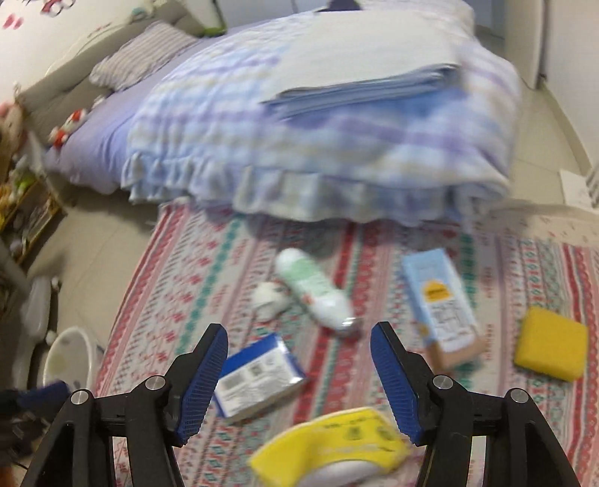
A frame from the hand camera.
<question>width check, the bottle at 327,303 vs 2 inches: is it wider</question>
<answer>no</answer>
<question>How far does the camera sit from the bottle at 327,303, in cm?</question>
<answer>approx. 27 centimeters</answer>
